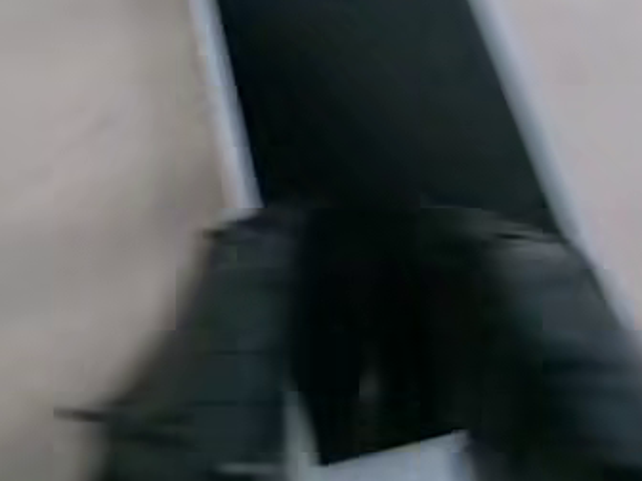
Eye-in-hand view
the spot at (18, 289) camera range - 11.5 cm.
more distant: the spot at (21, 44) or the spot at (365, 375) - The spot at (21, 44).
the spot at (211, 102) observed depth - 12.6 cm.
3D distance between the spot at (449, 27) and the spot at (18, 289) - 8.6 cm.
